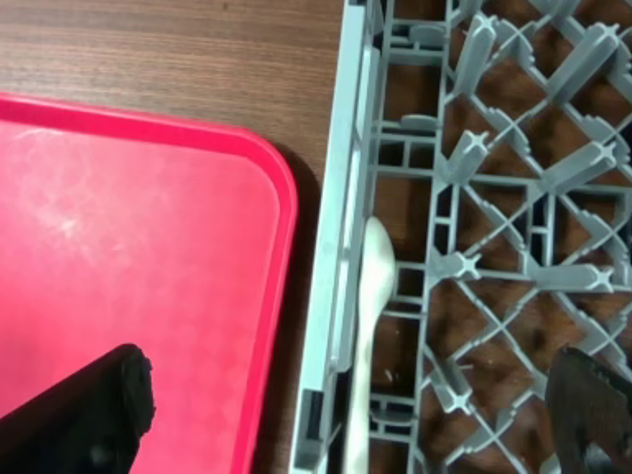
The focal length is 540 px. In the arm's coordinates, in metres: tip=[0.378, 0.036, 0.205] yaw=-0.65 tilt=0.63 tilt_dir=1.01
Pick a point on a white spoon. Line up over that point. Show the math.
White spoon: pixel (374, 285)
Spot straight below the gripper: (370, 318)
Gap right in the picture ≈ 0.002 m
Gap up in the picture ≈ 0.015 m
Picture right, in the arm's axes = (cos(yaw), sin(yaw)) = (cos(-0.65), sin(-0.65)) = (0.796, -0.605)
Picture up, in the arm's axes = (-sin(yaw), cos(yaw)) = (0.605, 0.796)
Move = gap right × picture right + gap up × picture up = 0.002 × (0.796, -0.605) + 0.015 × (0.605, 0.796) = (0.011, 0.011) m
Goal = tip + move = (0.378, 0.036) + (0.011, 0.011) = (0.389, 0.047) m
Length of the move = √(0.011² + 0.011²) = 0.016 m
Lined up before moving (within 0.02 m)? 0.016 < 0.02, so yes
